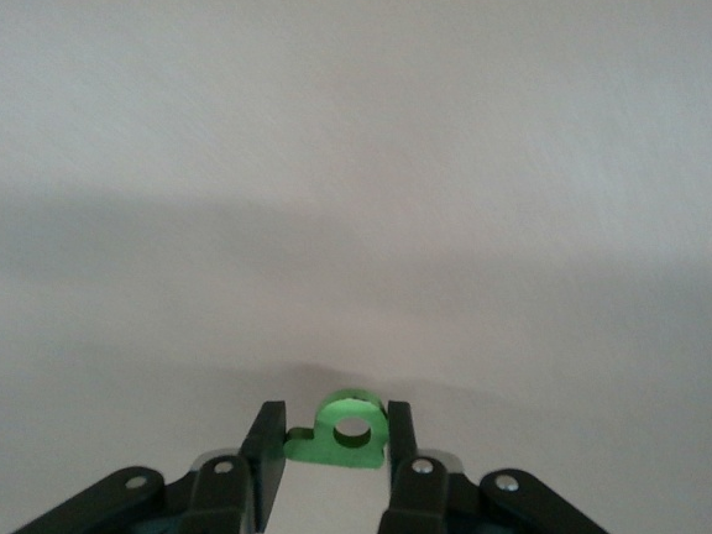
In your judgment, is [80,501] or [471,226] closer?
[80,501]

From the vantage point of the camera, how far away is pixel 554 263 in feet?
0.578

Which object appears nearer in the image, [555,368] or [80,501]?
[80,501]

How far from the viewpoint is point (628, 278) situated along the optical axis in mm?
175

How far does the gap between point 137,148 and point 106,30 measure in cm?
4.3

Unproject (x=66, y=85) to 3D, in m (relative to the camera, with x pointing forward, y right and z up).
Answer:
(0.179, -0.108, 0.067)

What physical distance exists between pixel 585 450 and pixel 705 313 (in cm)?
6.9

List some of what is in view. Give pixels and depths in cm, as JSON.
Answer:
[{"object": "small green letter", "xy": [343, 434], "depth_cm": 15.5}]

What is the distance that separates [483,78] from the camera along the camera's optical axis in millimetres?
169

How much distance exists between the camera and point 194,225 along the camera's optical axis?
0.600ft

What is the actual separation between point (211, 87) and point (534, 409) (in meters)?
0.173

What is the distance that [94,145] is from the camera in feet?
0.594

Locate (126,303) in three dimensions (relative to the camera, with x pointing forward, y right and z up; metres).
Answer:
(0.189, -0.090, -0.014)

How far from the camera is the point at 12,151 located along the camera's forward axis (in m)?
0.183

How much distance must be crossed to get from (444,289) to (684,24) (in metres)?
0.125

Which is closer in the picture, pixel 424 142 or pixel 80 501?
pixel 80 501

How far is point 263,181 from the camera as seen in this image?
17.9cm

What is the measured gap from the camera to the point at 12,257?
18.9 centimetres
